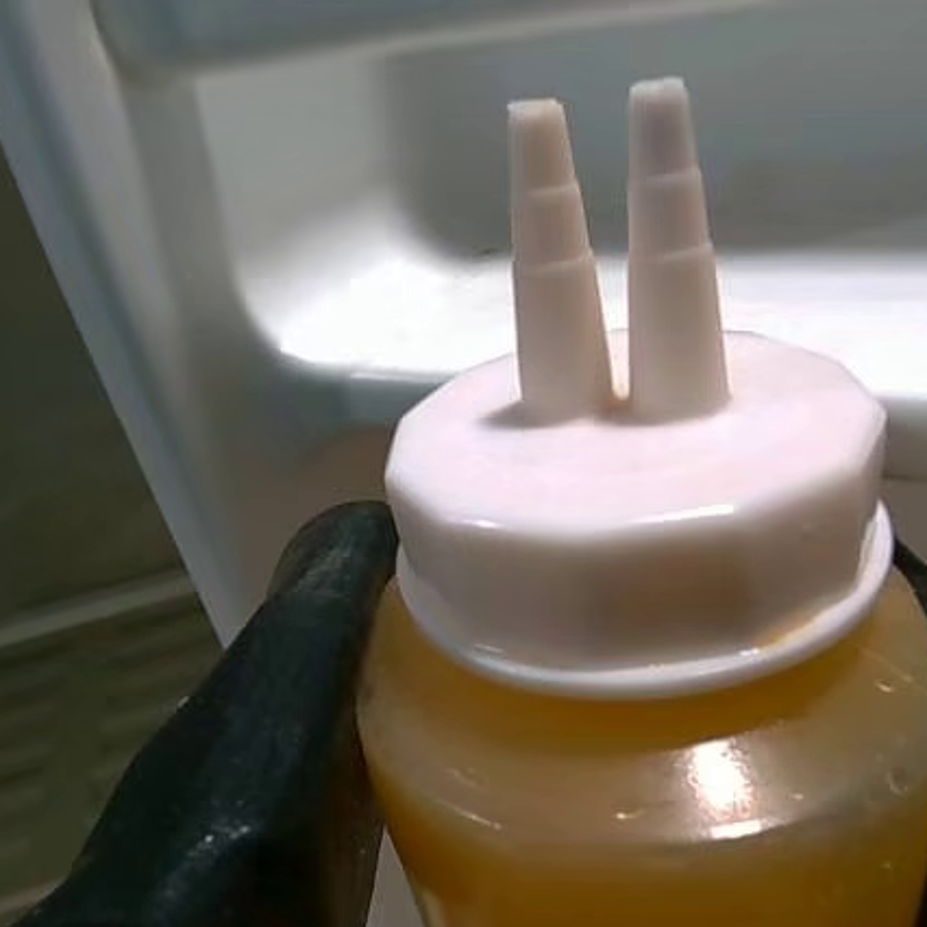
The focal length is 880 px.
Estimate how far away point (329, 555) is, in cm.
7.9
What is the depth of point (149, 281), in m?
0.10
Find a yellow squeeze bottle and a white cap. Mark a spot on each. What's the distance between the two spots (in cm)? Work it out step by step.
Yellow squeeze bottle: pixel (658, 723), depth ≈ 5.6 cm
White cap: pixel (666, 527), depth ≈ 5.3 cm
Gap across the image ≈ 1.2 cm
Depth gap = 5.6 - 5.3 = 0.3 cm
Straight-line distance = √(gap across the image² + depth gap²) = √(1.2² + 0.3²) = 1.2 cm
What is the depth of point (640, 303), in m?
0.06
